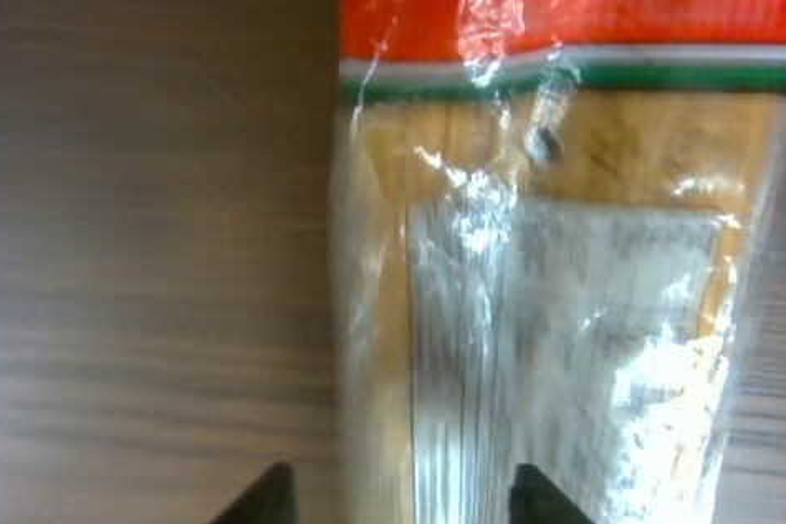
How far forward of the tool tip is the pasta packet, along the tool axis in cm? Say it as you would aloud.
four centimetres
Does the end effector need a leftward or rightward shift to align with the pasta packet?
right
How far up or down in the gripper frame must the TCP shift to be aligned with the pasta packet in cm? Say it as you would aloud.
one centimetre up
